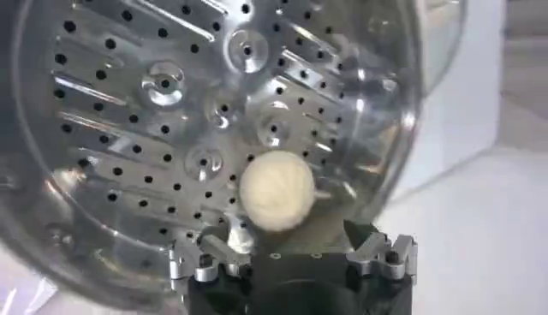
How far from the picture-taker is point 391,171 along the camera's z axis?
0.241m

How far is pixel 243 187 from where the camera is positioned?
25.4 cm

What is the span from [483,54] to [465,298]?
46.1 centimetres

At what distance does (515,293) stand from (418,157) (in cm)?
27.1

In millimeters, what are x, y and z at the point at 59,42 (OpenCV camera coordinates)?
(-145, -80, 184)

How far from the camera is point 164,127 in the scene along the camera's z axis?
22.8 centimetres

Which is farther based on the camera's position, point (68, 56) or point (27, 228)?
point (68, 56)

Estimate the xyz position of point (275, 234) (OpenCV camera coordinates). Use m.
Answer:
(-0.001, 0.072, 0.273)

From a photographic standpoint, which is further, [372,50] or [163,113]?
[372,50]

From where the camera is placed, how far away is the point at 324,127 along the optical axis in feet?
0.924

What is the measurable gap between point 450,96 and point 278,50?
17.95 inches

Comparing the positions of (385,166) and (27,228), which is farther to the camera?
(385,166)

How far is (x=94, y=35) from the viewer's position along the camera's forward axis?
7.52 inches

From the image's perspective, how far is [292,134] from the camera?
272 millimetres

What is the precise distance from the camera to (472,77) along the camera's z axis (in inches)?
21.70

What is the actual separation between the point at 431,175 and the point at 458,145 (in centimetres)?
9.0

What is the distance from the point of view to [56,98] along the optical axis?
193 mm

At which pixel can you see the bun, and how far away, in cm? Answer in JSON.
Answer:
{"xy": [276, 193], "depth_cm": 24.1}
